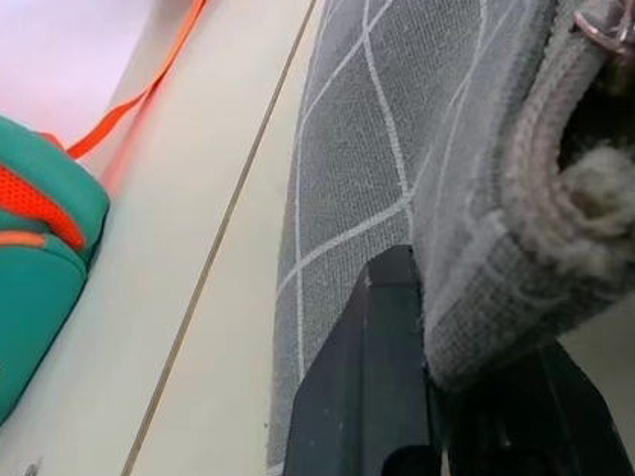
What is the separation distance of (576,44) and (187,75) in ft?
1.303

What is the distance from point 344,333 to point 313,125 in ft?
0.256

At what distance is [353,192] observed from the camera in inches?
4.67

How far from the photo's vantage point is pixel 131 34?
628mm

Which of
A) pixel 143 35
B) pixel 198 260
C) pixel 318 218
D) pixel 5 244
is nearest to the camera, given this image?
pixel 318 218

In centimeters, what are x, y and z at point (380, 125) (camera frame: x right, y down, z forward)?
(1.2, -2.2, 11.6)

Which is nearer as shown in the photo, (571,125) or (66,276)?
(571,125)

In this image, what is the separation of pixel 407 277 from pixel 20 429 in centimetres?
39.1

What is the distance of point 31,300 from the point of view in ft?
1.318

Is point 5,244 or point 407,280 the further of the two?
point 5,244

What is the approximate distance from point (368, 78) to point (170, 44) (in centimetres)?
41.1

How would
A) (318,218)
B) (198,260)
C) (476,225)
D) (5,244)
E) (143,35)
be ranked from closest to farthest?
1. (476,225)
2. (318,218)
3. (198,260)
4. (5,244)
5. (143,35)

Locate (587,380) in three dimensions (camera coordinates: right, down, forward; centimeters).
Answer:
(3.1, 1.6, 6.6)

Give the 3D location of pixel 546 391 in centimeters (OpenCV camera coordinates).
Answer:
(2.5, 1.7, 6.2)

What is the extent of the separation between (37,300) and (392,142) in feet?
1.160

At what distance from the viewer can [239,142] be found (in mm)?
288

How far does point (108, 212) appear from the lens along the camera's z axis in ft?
1.442

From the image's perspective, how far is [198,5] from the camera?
1.577 feet

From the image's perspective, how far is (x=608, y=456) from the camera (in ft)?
0.191

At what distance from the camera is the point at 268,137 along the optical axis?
269mm

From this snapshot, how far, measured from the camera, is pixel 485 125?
0.060m

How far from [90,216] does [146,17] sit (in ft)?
1.000

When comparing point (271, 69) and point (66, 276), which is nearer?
point (271, 69)
